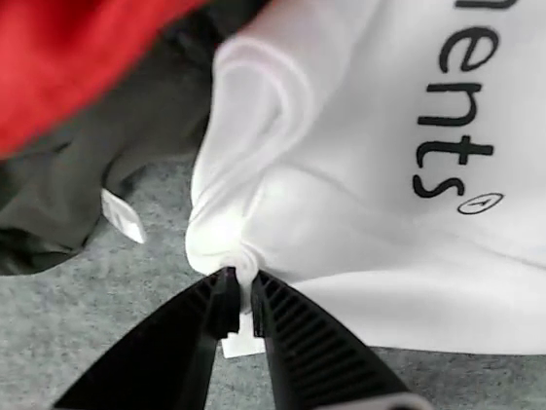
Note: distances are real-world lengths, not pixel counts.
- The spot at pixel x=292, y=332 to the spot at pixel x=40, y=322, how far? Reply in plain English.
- I'd say 11.7cm.
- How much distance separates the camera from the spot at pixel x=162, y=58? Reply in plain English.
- Approximately 11.1cm.
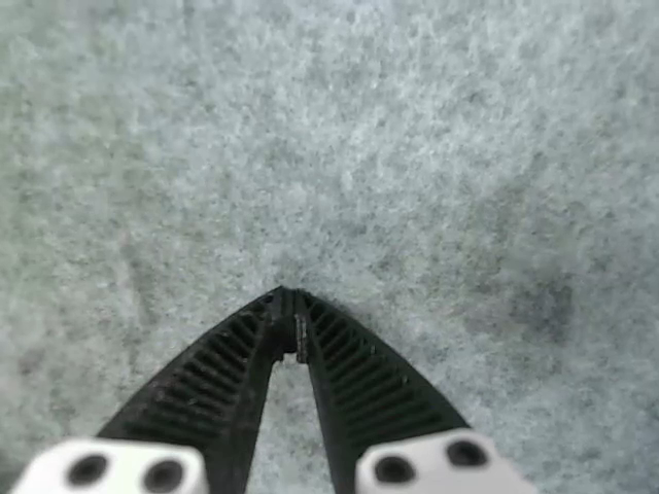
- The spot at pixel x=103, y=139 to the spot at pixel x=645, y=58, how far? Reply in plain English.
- I'd say 11.7cm.
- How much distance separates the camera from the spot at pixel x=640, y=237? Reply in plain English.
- Approximately 11.0cm.
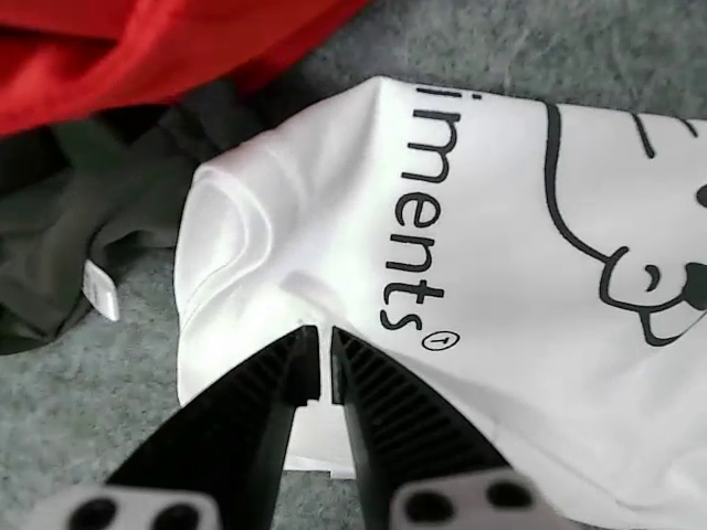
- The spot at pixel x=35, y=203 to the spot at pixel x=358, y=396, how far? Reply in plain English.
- I'd say 10.8cm.
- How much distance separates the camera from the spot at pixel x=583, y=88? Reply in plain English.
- Approximately 14.3cm.
